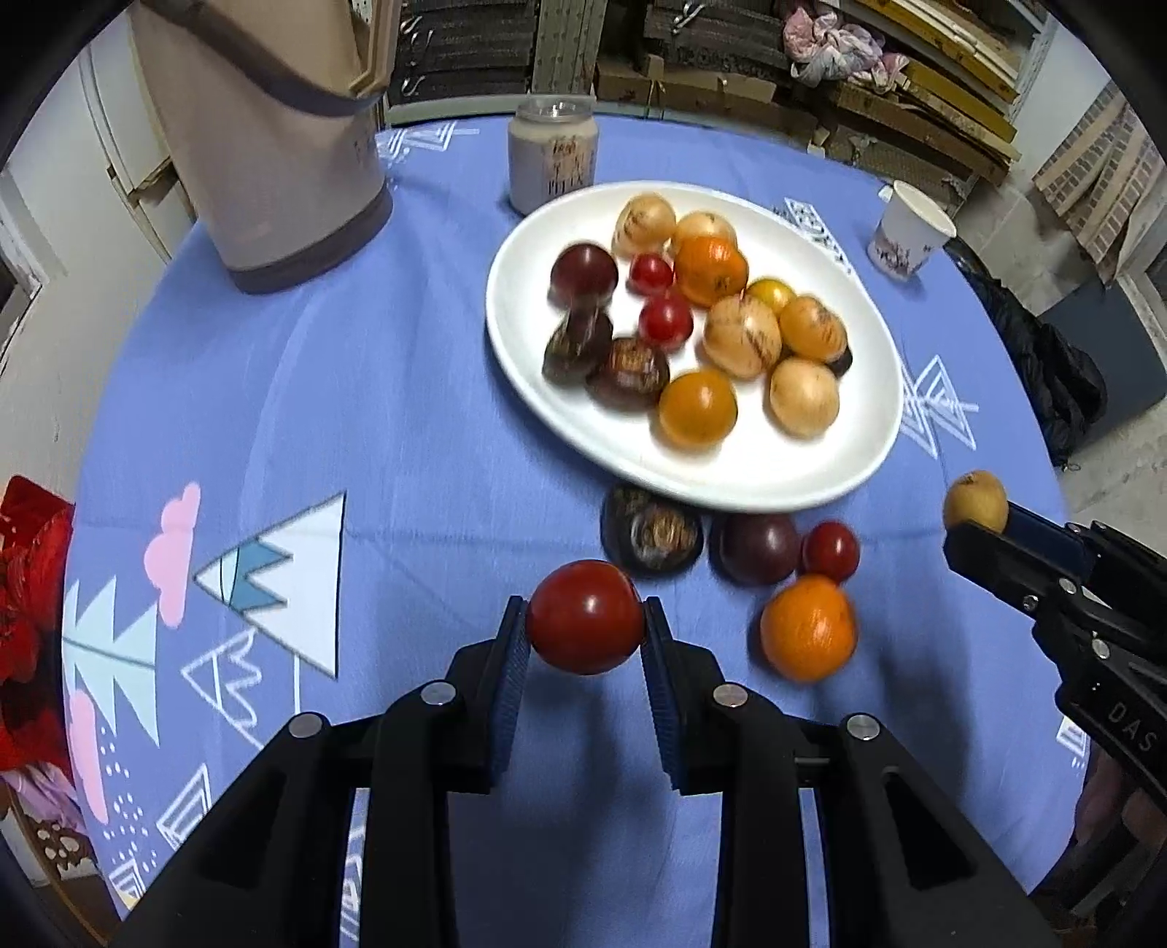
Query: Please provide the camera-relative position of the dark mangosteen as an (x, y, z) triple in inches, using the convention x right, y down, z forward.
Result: (1.1, 0.5, 7.6)
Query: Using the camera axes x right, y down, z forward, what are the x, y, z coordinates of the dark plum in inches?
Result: (2.9, 0.9, 7.2)
